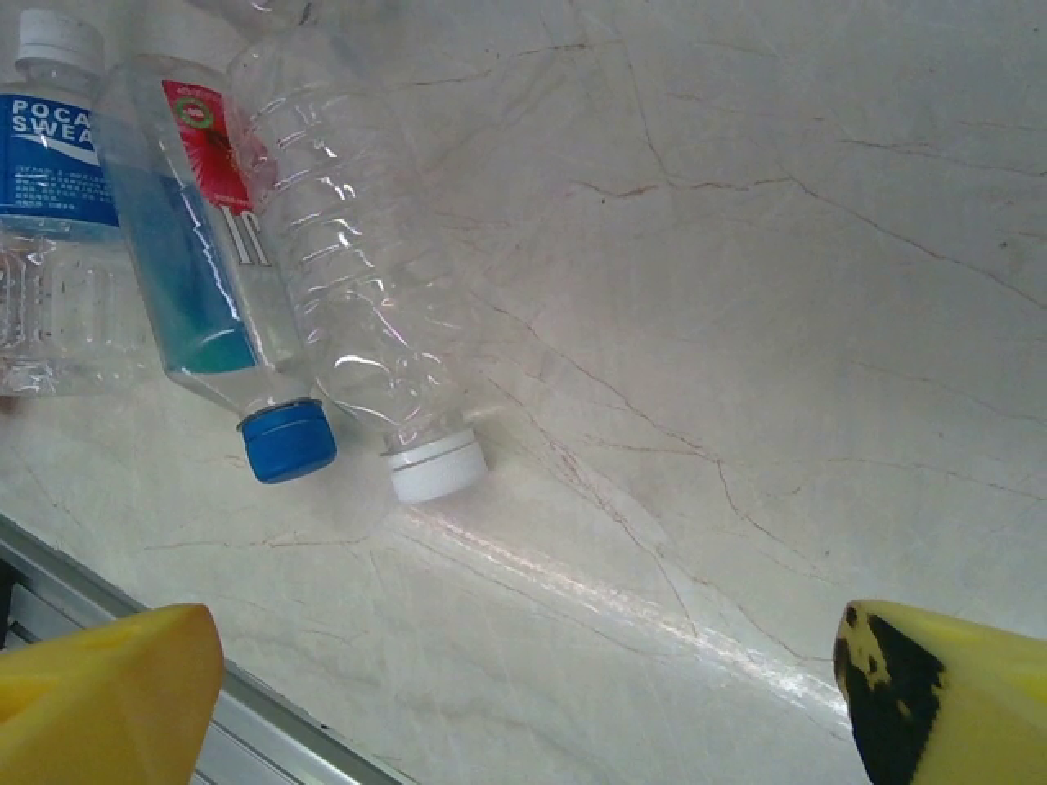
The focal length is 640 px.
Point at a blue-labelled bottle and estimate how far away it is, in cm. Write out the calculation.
Pixel: (213, 290)
Endpoints: (143, 57), (272, 481)
Size in pixels = √((272 - 143)² + (481 - 57)²) = 443 px
Physical size ≈ 15.8 cm
Depth = focal length × physical size / size in pixels = 640 × 15.8 / 443 = 22.8 cm
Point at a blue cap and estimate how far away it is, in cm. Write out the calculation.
Pixel: (288, 437)
Endpoints: (248, 453), (329, 429)
Size in pixels = √((329 - 248)² + (453 - 429)²) = 84 px
Physical size ≈ 2.9 cm
Depth = focal length × physical size / size in pixels = 640 × 2.9 / 84 = 22.1 cm
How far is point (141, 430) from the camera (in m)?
0.313
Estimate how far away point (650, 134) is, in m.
0.203
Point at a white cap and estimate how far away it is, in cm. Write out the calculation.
Pixel: (434, 470)
Endpoints: (393, 483), (481, 454)
Size in pixels = √((481 - 393)² + (483 - 454)²) = 93 px
Physical size ≈ 3.0 cm
Depth = focal length × physical size / size in pixels = 640 × 3.0 / 93 = 20.6 cm
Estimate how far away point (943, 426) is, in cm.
17.2
